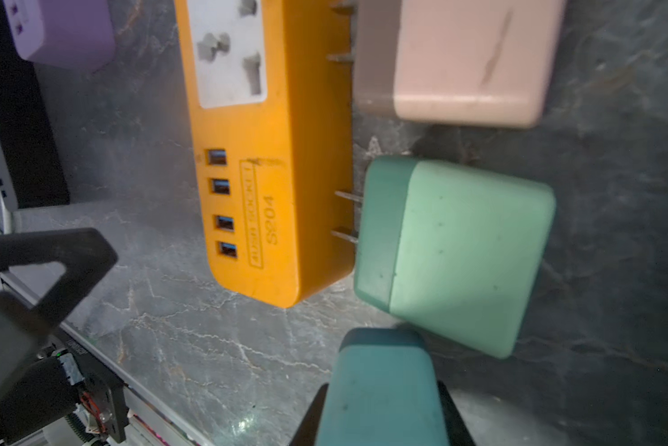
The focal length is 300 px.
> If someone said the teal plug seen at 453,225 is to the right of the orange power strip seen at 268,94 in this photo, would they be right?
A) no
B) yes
B)
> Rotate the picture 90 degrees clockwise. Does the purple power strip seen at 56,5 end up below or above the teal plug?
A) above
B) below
A)
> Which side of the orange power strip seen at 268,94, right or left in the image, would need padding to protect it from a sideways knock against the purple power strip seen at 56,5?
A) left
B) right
A)
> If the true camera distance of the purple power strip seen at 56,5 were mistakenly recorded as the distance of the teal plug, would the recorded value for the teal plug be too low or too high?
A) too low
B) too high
B)
